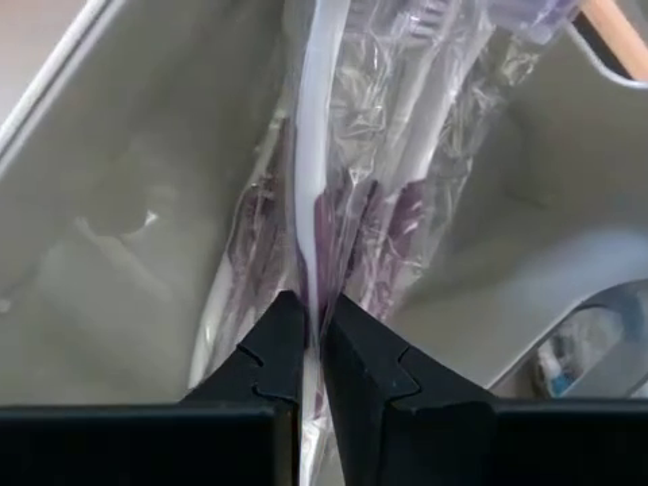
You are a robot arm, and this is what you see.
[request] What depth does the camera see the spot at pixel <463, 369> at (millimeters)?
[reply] It's about 144 millimeters away.
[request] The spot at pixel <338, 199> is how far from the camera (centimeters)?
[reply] Roughly 12.0 centimeters from the viewpoint.
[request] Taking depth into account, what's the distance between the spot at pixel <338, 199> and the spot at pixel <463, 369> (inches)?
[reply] Straight line: 2.7 inches.
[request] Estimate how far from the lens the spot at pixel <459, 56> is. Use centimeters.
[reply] Roughly 13.4 centimeters.
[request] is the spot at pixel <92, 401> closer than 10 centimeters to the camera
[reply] No.
